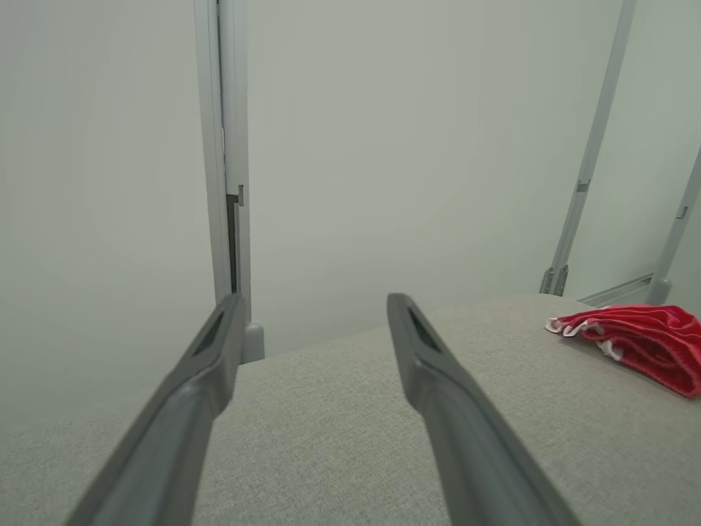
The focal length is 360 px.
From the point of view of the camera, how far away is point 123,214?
1.678 ft

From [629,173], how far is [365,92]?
41.48 inches

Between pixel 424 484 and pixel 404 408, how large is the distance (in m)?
0.07

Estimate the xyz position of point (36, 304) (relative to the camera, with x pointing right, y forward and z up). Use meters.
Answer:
(-0.459, 0.480, -0.059)

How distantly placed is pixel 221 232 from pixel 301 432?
0.42 m

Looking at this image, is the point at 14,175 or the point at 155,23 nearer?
the point at 14,175

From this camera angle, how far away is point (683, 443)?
0.29 m

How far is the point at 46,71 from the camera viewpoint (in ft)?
1.36

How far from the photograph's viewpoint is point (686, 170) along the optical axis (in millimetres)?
1453

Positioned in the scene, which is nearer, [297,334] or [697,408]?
[697,408]

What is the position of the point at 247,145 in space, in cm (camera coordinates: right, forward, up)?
(-16.5, 57.8, 19.1)

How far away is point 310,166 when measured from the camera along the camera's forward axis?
0.65 metres

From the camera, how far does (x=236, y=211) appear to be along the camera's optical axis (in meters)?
0.61

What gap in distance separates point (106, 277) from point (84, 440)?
34.0 cm

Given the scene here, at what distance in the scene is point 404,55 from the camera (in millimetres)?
673

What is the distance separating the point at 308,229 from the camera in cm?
68.5

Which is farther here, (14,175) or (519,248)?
(519,248)

